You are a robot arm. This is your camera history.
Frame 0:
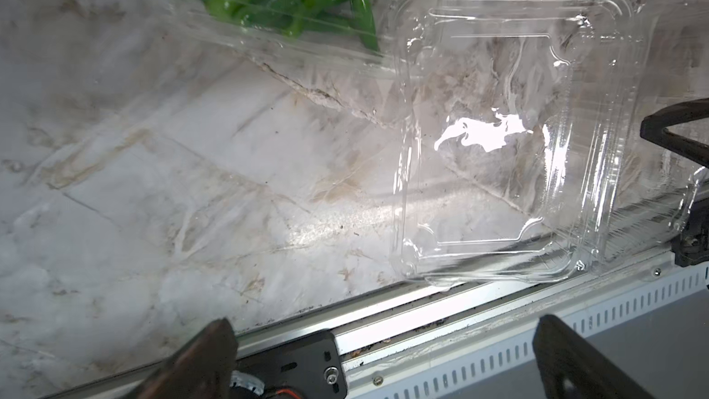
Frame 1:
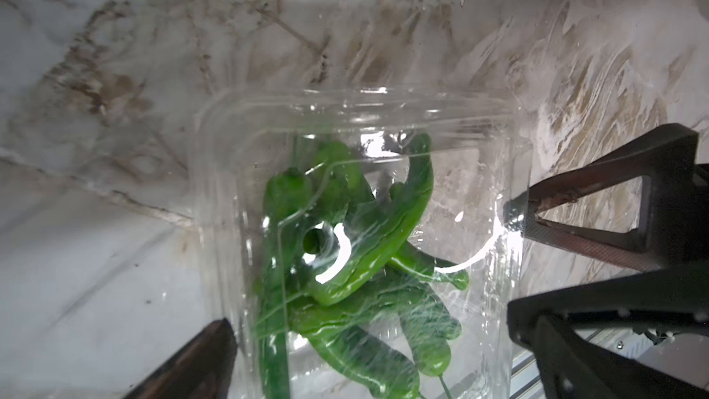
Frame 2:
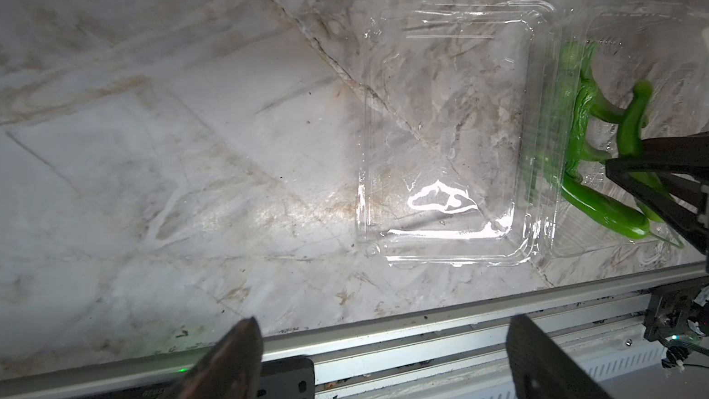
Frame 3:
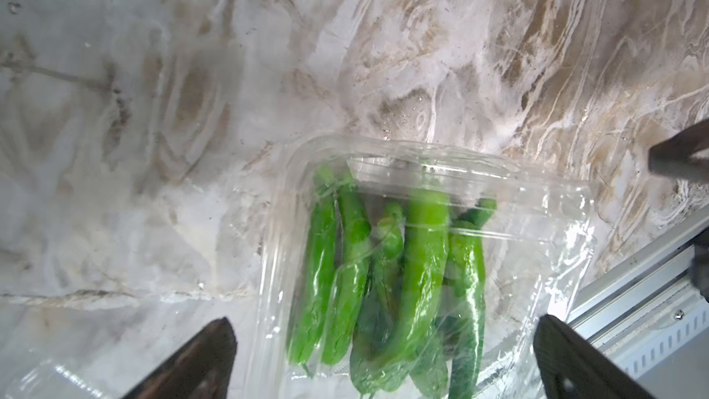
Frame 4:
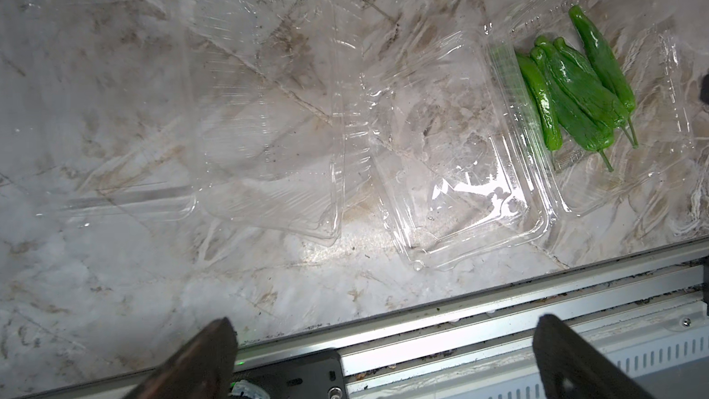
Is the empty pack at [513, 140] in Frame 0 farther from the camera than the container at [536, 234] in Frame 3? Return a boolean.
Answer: true
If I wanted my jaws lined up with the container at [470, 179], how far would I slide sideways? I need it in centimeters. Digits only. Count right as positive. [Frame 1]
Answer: 5.8
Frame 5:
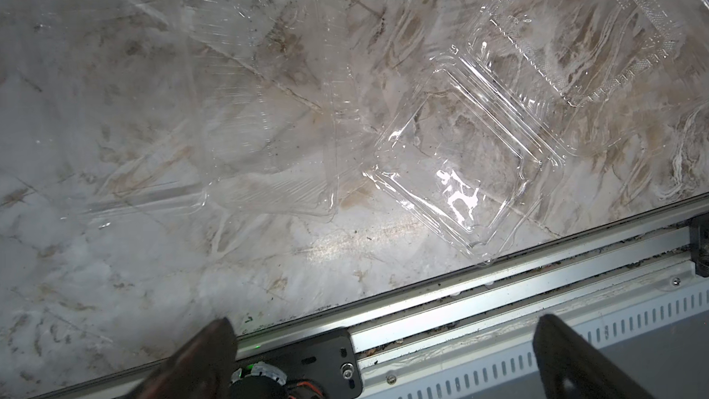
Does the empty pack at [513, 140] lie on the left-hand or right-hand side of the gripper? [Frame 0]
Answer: right
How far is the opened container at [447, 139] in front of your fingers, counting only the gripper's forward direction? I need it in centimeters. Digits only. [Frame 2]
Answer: 16.0
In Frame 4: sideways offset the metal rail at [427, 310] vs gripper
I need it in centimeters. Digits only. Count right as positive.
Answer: 4.0
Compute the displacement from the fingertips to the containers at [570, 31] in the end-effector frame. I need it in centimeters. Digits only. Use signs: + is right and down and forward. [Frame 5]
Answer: (18.7, -5.4, 27.1)
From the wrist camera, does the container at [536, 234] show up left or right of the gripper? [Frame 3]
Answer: right
